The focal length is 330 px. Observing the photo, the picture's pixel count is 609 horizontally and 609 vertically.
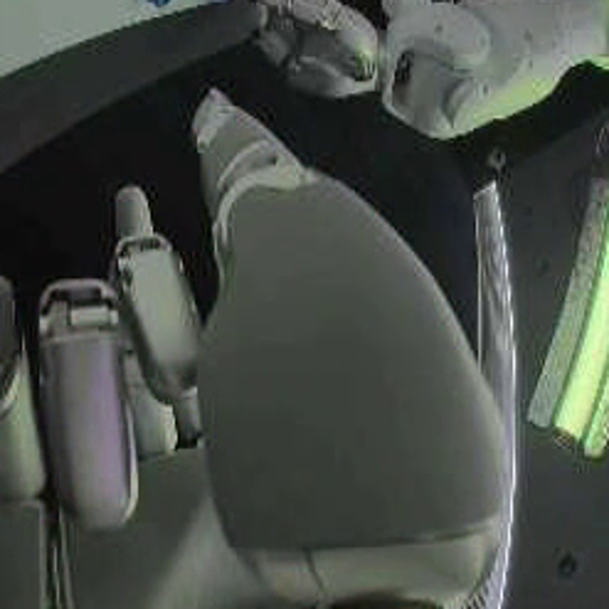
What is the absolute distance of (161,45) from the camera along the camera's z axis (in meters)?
0.30

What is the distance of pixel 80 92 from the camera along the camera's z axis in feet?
0.77

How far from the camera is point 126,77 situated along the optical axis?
29.2 centimetres

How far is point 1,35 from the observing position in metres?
0.11

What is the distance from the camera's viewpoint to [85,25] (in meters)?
0.17

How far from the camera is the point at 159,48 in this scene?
0.30 m

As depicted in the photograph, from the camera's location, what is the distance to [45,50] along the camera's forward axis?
0.492ft

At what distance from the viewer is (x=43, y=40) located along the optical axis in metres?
0.14

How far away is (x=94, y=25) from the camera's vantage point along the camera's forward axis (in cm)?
17.6

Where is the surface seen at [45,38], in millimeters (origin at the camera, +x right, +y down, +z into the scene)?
(-163, -139, 141)
